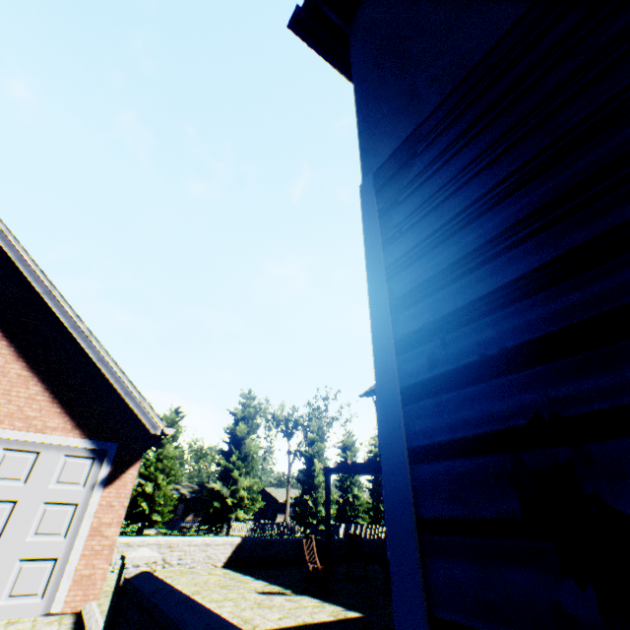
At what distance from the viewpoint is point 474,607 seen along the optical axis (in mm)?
886

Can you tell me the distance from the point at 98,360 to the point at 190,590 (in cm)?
579

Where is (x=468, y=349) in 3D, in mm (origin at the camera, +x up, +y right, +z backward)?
(-130, 568, -1168)

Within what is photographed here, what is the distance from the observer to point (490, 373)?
107cm

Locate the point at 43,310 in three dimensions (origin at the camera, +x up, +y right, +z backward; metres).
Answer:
(0.11, -6.80, -7.89)

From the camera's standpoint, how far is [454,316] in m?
1.27

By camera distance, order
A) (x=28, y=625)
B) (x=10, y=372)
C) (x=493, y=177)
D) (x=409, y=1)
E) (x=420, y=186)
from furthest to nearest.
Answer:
(x=10, y=372), (x=28, y=625), (x=409, y=1), (x=420, y=186), (x=493, y=177)

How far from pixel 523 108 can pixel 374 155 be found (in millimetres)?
1130

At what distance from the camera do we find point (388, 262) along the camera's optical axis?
1750mm

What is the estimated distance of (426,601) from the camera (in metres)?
1.00

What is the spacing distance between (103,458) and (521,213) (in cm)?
917

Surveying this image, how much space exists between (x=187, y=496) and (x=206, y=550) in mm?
45136

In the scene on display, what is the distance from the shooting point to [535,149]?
1214mm

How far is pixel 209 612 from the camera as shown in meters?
2.27

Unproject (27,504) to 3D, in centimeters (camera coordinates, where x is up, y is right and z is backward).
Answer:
(-381, -579, -633)

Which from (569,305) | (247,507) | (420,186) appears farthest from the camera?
(247,507)

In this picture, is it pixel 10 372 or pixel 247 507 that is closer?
pixel 10 372

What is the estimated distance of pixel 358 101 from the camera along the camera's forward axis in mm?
2949

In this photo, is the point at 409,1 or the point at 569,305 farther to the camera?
the point at 409,1

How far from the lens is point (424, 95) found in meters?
2.01

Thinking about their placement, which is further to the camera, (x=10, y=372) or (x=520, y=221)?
(x=10, y=372)

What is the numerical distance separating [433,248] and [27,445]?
9025mm

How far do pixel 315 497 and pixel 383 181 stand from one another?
1515 inches
